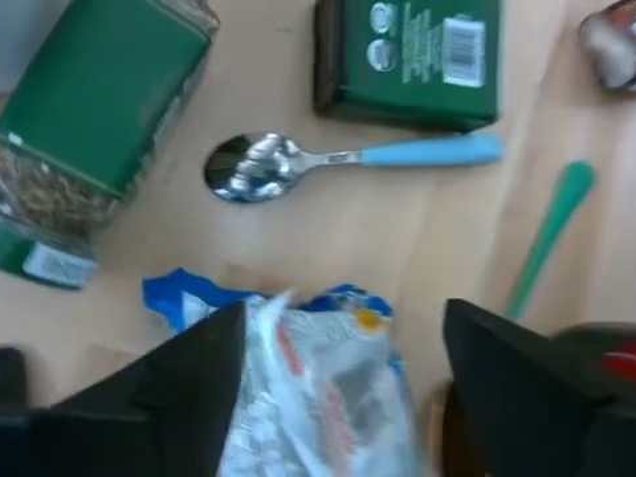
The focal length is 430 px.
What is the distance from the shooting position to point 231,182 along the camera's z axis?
182 millimetres

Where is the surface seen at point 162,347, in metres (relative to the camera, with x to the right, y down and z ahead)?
(-0.028, 0.020, 0.077)

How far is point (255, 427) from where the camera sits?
0.455ft

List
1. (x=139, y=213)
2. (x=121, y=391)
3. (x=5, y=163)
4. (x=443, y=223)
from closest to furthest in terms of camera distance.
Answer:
1. (x=121, y=391)
2. (x=5, y=163)
3. (x=139, y=213)
4. (x=443, y=223)

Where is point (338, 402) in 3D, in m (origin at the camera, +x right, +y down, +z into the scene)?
(0.007, 0.056, 0.146)

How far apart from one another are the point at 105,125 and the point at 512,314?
0.219 m

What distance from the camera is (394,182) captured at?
0.702 feet

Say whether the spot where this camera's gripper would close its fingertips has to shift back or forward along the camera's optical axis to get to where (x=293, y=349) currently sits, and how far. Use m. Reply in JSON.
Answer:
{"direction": "forward", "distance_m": 0.041}

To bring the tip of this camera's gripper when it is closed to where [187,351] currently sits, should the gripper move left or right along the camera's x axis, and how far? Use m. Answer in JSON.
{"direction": "left", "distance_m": 0.031}

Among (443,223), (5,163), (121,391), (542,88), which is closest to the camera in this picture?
(121,391)

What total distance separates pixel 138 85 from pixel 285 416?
0.115 metres

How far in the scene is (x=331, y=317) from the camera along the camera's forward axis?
0.162 meters

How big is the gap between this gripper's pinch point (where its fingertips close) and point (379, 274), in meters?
0.105

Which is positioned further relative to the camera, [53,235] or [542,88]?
[542,88]

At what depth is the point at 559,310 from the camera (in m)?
0.252

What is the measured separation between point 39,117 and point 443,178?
0.178 metres

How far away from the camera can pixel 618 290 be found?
26.8cm

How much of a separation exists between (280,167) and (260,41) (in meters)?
0.060

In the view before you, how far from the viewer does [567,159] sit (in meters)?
0.253

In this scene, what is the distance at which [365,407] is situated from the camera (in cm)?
15.2

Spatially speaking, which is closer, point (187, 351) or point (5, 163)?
point (187, 351)

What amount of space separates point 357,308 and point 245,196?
2.61 inches

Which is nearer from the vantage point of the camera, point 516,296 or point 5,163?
point 5,163

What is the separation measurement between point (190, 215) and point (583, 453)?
0.515 ft

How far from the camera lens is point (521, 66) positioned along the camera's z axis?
24.1 cm

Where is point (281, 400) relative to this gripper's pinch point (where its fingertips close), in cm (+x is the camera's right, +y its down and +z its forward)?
(-2.0, 3.2, 2.8)

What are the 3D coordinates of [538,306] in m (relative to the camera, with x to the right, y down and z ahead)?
(0.126, 0.039, 0.247)
